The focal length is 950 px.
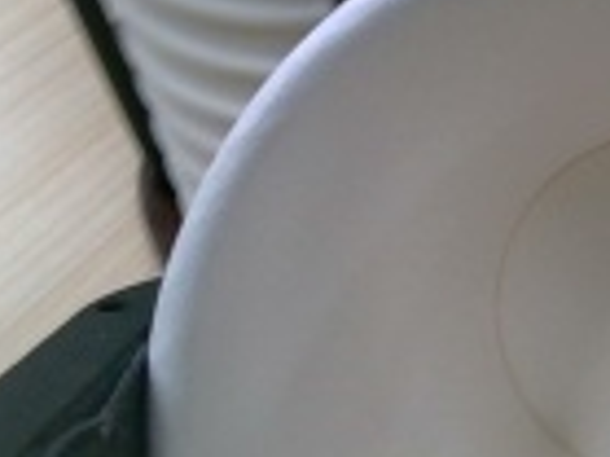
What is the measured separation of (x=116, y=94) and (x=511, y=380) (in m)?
0.132

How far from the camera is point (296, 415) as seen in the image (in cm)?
9.0

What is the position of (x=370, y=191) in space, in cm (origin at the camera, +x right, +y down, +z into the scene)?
(0.6, -0.3, 8.6)

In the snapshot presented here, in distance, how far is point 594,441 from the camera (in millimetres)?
109

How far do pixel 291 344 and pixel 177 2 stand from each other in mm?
92

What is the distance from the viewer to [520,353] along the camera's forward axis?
10.9 cm

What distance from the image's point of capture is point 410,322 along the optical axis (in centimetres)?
9.7

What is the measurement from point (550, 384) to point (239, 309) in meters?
0.045

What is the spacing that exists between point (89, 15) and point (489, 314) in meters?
0.119

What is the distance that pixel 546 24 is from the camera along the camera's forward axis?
0.077m

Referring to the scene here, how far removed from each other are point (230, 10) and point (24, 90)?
148 millimetres

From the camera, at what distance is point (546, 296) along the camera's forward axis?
0.105m

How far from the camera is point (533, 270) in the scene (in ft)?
0.343

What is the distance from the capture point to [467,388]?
103 millimetres

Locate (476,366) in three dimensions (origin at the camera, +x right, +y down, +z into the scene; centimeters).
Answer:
(1.9, 1.6, 10.5)

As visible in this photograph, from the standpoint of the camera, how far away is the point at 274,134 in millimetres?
76

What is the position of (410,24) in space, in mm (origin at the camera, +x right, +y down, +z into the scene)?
(8, -16, 74)
